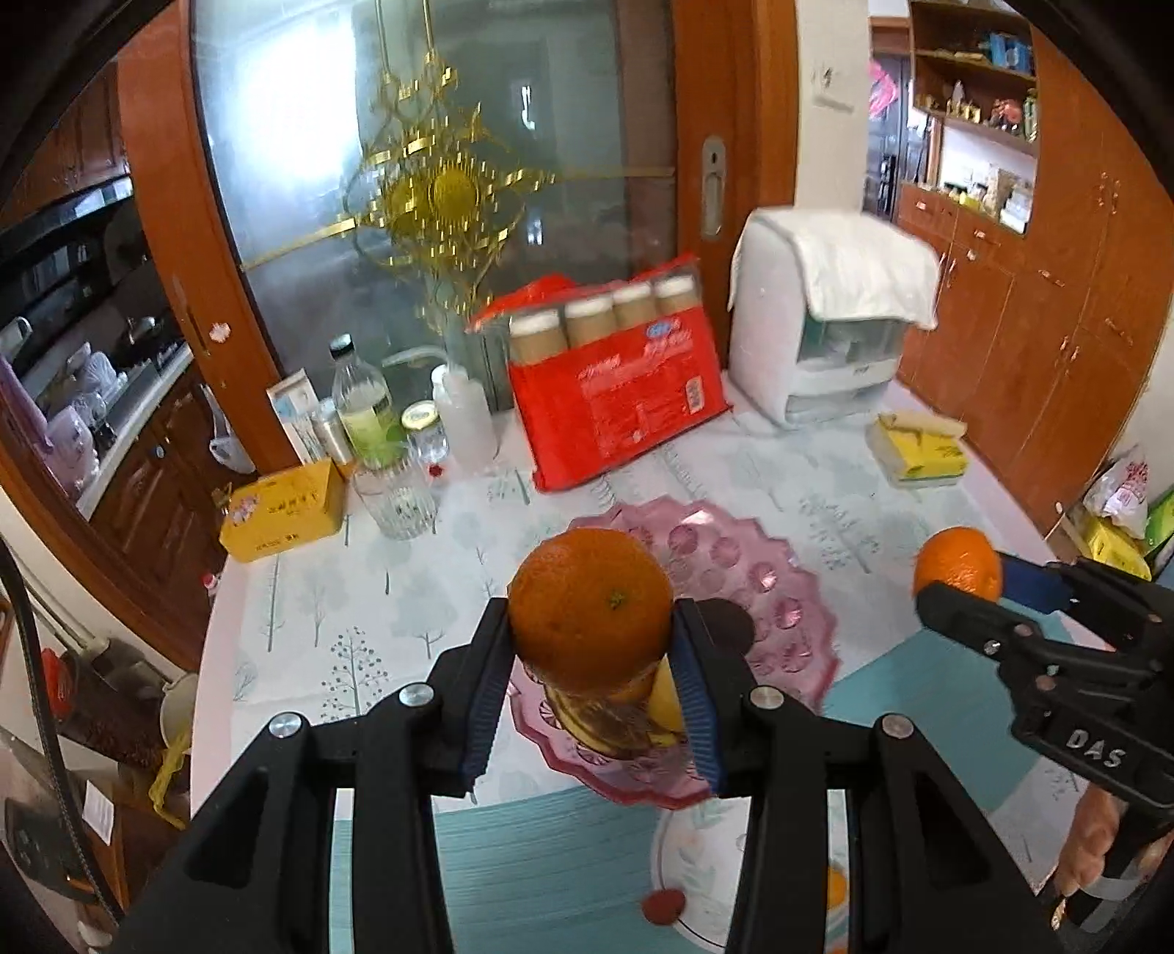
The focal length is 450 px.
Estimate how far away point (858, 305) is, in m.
0.42
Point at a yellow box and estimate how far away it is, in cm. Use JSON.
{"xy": [291, 508], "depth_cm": 48.6}
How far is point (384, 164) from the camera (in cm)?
39.8
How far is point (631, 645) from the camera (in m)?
0.11
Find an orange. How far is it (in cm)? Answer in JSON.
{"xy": [588, 597], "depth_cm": 10.5}
